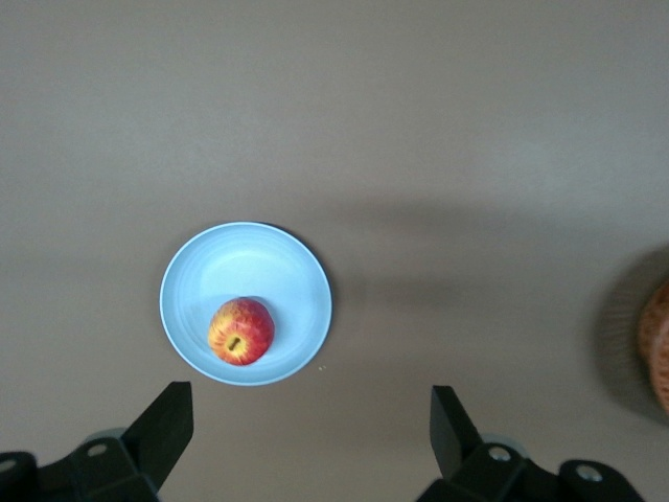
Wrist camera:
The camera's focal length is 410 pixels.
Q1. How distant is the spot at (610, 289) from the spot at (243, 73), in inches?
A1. around 20.5 in

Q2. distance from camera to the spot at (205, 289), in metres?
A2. around 0.487 m

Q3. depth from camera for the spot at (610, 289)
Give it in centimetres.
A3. around 51.3 cm

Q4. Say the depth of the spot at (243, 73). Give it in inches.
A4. around 17.7 in

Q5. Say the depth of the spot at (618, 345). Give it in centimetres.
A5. around 52.7 cm

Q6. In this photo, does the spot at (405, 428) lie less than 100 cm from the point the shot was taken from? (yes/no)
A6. yes

